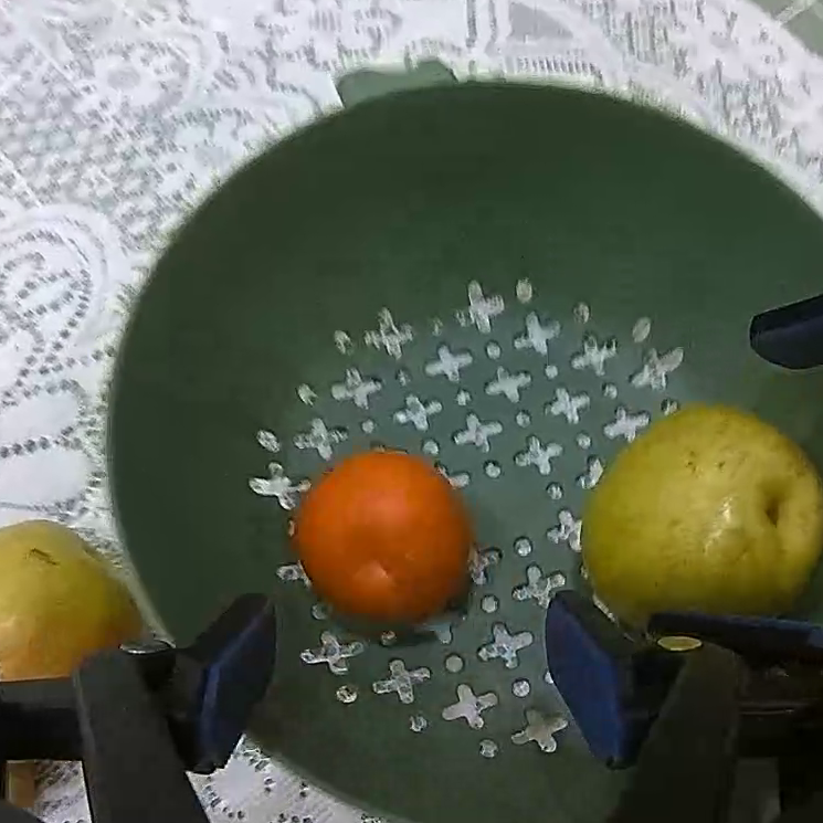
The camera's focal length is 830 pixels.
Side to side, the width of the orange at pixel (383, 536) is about 47 millimetres.
